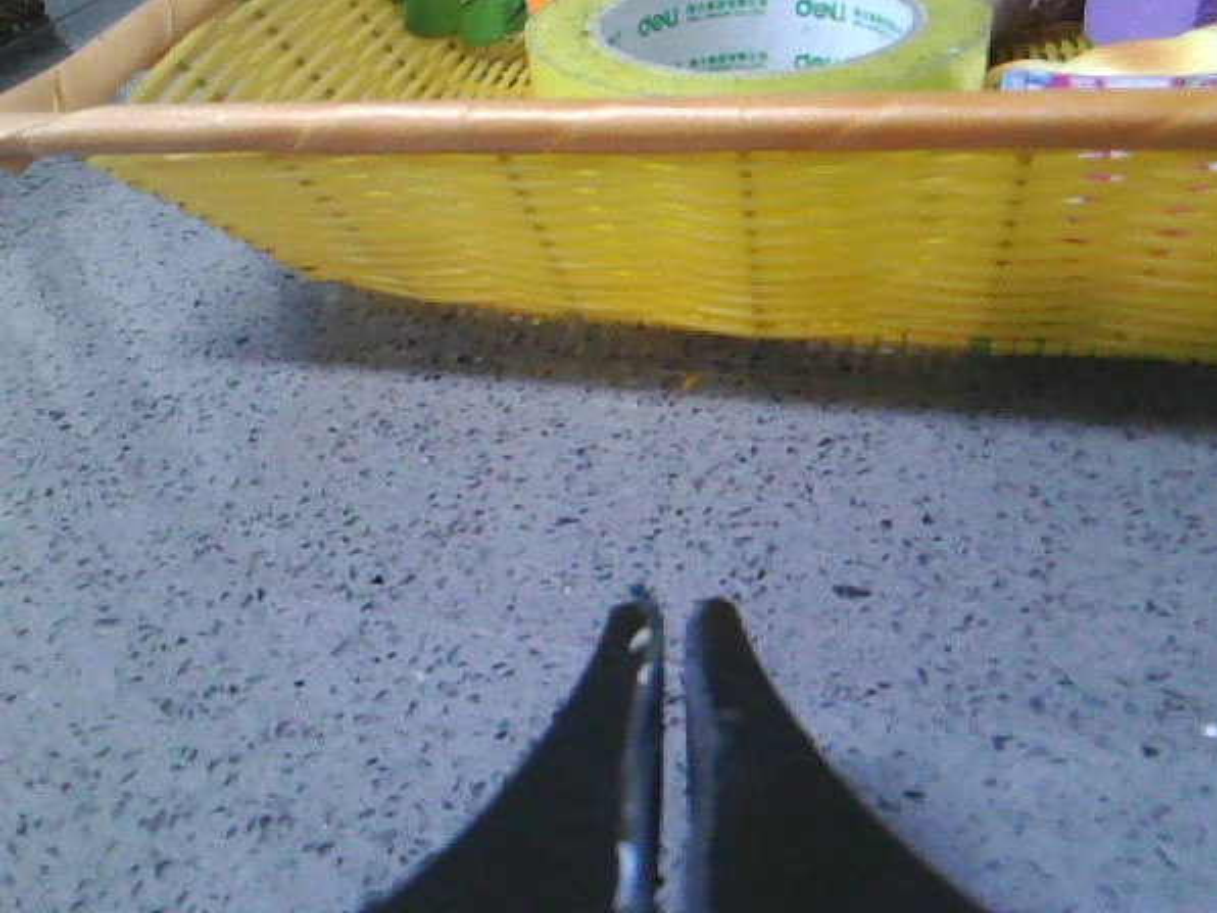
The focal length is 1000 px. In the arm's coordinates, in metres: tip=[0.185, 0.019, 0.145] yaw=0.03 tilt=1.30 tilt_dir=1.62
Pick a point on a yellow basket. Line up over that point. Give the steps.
Yellow basket: at (674, 219)
Spot straight below the gripper: (696, 853)
Gap right in the image ≈ 0.006 m, after correcting for the viewing angle (in raw pixels, the point is left of the landing spot)
Gap up in the image ≈ 0.103 m
Image right, in the arm's axes = (cos(yaw), sin(yaw)) = (cos(0.03), sin(0.03)) = (1.000, 0.030)
Image up, in the arm's axes = (-sin(yaw), cos(yaw)) = (-0.030, 1.000)
Move = gap right · image right + gap up · image up = 0.006 · (1.000, 0.030) + 0.103 · (-0.030, 1.000) = (0.003, 0.103) m
Goal = tip + move = (0.185, 0.019) + (0.003, 0.103) = (0.188, 0.122) m
Distance to move = √(0.003² + 0.103²) = 0.103 m
Already lined up (within 0.02 m)? 0.103 ≥ 0.02, so no
